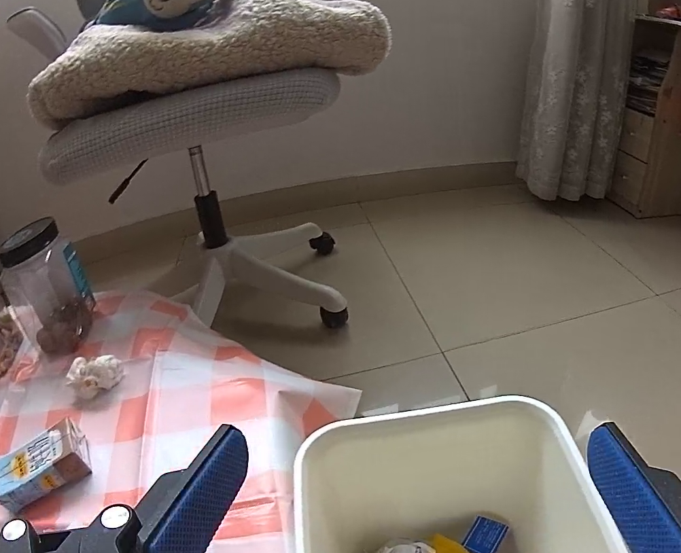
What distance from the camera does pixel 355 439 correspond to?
0.34 m

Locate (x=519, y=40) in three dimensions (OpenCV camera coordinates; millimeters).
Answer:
(557, -819, 1164)

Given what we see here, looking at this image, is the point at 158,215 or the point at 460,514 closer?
the point at 460,514

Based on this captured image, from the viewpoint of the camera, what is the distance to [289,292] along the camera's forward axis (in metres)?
0.83

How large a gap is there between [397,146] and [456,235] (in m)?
0.39

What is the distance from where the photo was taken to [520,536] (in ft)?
1.20

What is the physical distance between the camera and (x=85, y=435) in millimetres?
352

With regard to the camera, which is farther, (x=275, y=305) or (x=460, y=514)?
(x=275, y=305)

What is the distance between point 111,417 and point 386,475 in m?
0.28

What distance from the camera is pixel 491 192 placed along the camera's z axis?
4.489ft

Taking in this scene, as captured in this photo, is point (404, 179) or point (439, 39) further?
point (404, 179)

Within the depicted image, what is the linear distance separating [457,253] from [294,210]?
22.52 inches

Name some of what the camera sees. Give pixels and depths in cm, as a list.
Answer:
- bin [312, 468]: 31.4 cm

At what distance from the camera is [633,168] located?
3.673 ft

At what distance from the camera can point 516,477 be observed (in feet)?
1.13

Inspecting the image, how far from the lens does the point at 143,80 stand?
477 mm

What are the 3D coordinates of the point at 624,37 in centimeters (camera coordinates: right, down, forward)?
(80.5, -76.5, 90.5)

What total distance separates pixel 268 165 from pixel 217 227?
50.5 centimetres
